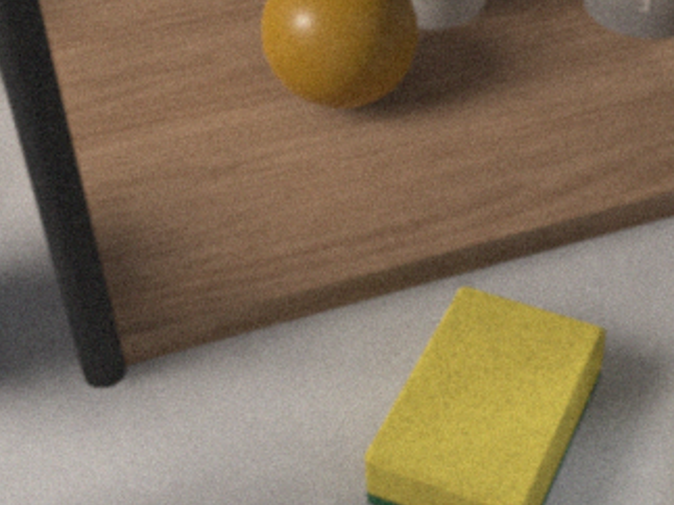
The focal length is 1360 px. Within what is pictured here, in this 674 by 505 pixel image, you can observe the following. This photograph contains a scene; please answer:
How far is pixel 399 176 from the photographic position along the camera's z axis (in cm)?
56.9

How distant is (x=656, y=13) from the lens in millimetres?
620

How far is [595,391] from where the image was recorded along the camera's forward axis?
1.641 feet

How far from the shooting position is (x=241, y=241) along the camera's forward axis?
54.5cm
